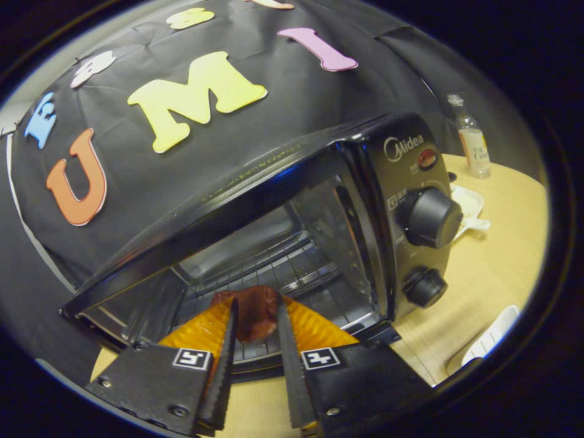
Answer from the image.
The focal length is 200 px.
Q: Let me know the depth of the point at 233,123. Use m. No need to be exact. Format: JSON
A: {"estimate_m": 0.43}
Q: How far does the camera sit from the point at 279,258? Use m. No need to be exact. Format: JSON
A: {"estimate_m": 0.27}
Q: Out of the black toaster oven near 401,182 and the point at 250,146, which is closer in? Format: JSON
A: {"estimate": "black toaster oven near 401,182"}
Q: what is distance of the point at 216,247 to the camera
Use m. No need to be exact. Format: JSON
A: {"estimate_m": 0.30}
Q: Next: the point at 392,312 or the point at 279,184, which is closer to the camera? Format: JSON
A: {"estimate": "point at 279,184"}
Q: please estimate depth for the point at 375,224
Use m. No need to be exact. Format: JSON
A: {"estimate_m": 0.09}
